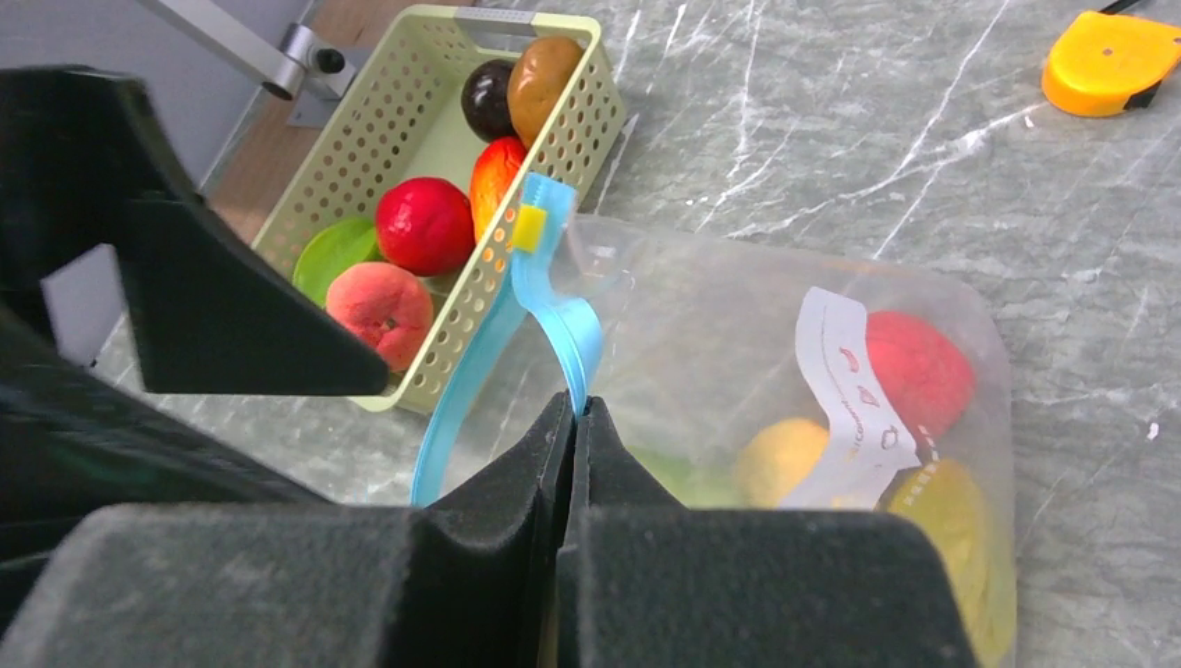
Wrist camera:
Ignore everything else; how wide is the red fruit at pixel <424, 209> in m? Digits only. 0.069
Find the distance between the red fruit at pixel <424, 209> and the camera. (in m) Digits only. 0.429
